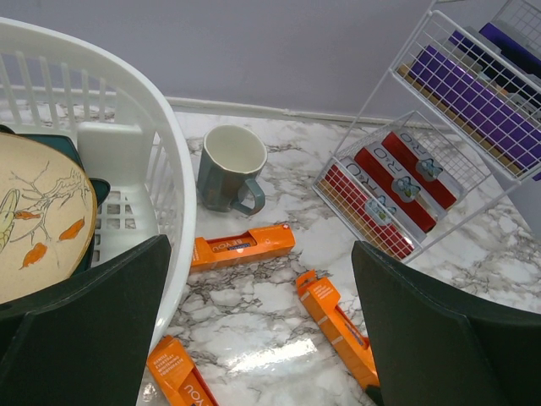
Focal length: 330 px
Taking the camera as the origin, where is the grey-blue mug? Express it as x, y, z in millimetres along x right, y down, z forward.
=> (-52, -68, 440)
